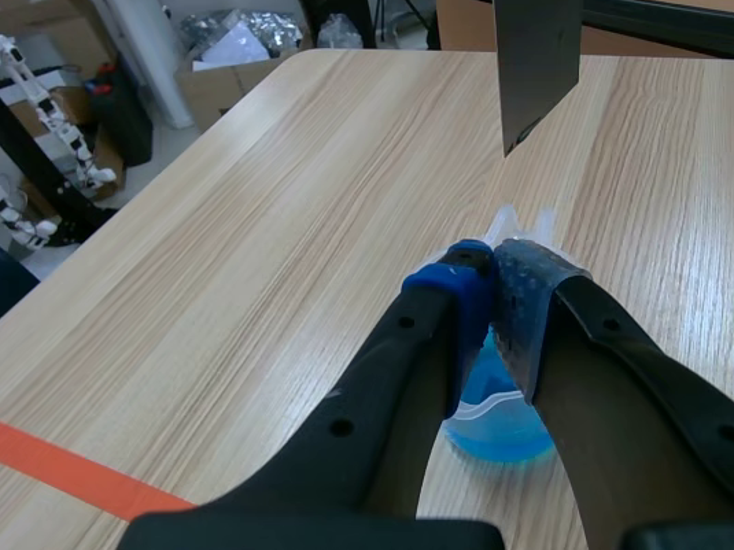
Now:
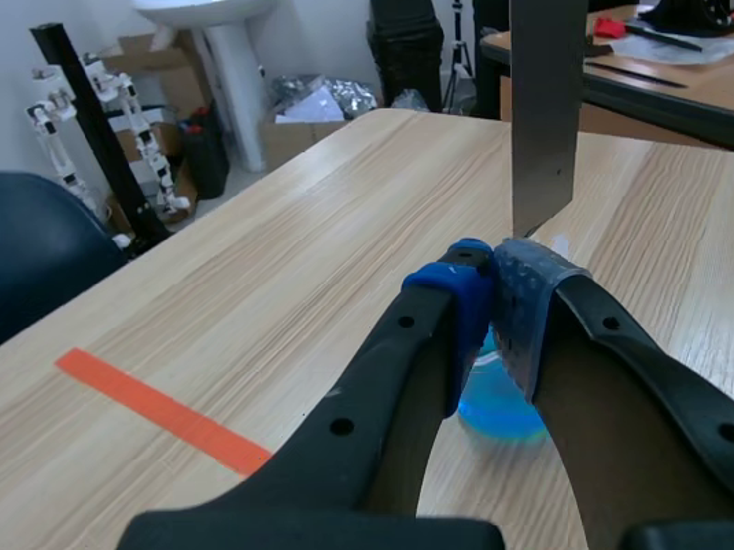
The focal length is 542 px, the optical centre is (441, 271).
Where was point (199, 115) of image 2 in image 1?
[106, 72]
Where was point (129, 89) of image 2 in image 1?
[13, 54]
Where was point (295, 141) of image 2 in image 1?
[220, 89]
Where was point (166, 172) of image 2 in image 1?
[81, 143]
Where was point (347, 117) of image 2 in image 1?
[273, 54]
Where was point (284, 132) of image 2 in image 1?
[206, 80]
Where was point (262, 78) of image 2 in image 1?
[169, 20]
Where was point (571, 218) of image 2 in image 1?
[543, 164]
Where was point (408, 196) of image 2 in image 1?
[352, 159]
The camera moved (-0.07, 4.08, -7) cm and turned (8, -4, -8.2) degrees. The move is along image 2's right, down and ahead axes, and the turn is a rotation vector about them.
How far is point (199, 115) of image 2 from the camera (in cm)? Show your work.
In image 1: (106, 72)
Lens distortion: small
Without the rotation = (106, 72) rotated by (-8, 4, 8.2) degrees = (193, 121)
Shift in x = 193 - 199 = -6 px, too small to triangulate
Depth by eye: about 238.3 cm
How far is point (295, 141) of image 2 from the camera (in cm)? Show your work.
In image 1: (220, 89)
Lens distortion: small
Without the rotation = (220, 89) rotated by (-8, 4, 8.2) degrees = (291, 148)
Shift in y = 148 - 141 = 7 px, too small to triangulate
Depth by eye: about 238.4 cm
